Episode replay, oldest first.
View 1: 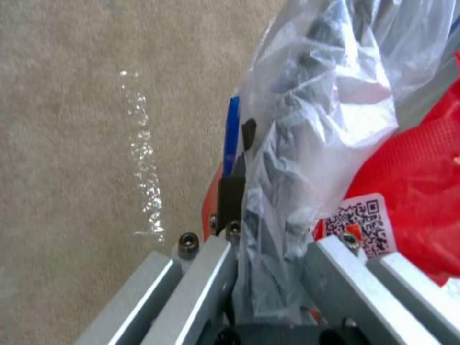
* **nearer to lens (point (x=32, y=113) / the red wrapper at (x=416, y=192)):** The red wrapper at (x=416, y=192).
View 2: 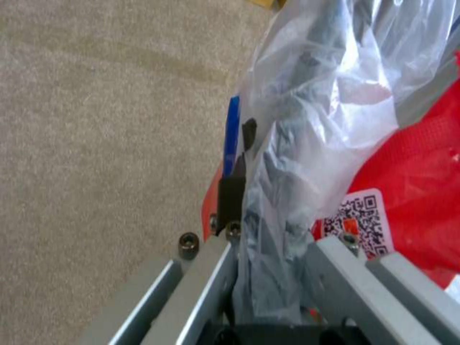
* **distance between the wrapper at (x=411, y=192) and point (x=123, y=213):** 372 mm.
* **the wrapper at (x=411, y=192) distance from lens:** 124 mm.
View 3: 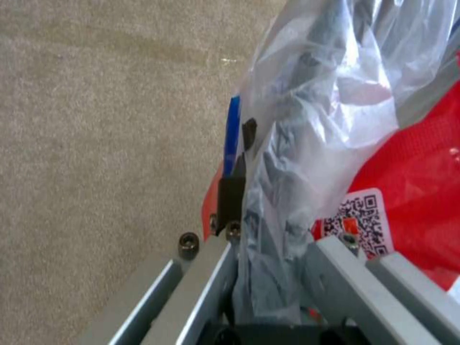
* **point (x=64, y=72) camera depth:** 395 mm.
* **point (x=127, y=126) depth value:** 420 mm.
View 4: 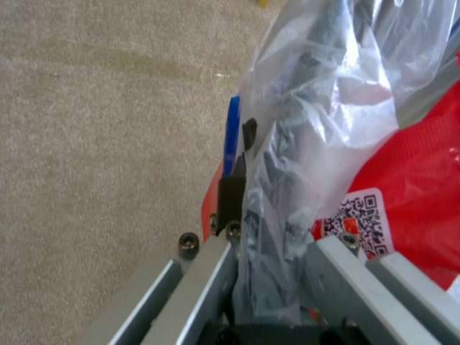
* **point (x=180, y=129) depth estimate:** 491 mm.
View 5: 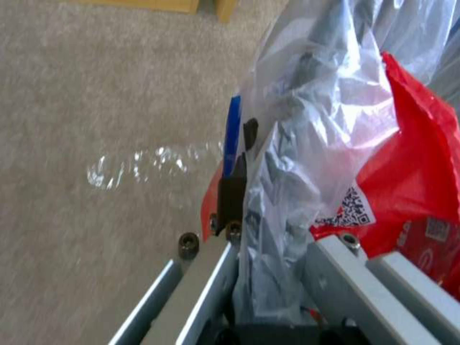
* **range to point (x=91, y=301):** 333 mm.
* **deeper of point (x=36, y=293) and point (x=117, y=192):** Point (x=117, y=192).
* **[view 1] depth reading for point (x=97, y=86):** 442 mm.
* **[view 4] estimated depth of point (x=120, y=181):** 405 mm.
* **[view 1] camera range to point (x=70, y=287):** 340 mm.
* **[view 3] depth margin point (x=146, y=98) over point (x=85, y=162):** 79 mm.
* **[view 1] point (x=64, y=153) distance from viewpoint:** 388 mm.
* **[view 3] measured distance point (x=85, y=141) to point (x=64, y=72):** 101 mm.
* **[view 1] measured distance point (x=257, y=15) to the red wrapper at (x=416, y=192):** 697 mm.
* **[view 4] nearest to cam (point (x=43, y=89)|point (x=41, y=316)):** Point (x=41, y=316).
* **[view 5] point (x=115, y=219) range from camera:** 372 mm.
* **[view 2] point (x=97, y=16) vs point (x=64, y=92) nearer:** Point (x=64, y=92).
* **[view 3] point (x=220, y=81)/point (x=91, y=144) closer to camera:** Point (x=91, y=144).
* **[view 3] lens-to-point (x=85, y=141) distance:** 381 mm.
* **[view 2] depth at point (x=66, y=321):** 305 mm.
